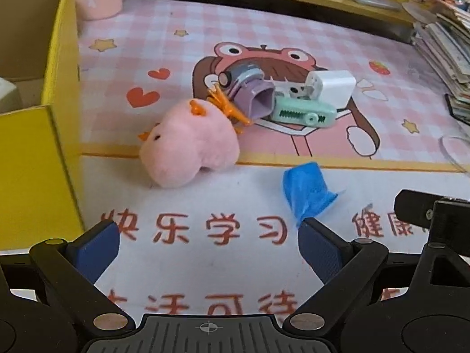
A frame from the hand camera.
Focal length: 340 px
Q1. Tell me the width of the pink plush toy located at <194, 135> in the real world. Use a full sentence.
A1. Width-wise, the pink plush toy located at <194, 135> comes in at 5.1 cm.

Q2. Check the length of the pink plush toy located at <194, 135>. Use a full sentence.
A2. The actual length of the pink plush toy located at <194, 135> is close to 7.2 cm.

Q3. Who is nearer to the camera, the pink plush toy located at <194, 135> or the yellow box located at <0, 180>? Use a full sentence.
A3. Of the two, the pink plush toy located at <194, 135> and the yellow box located at <0, 180>, the one nearest the camera is the yellow box.

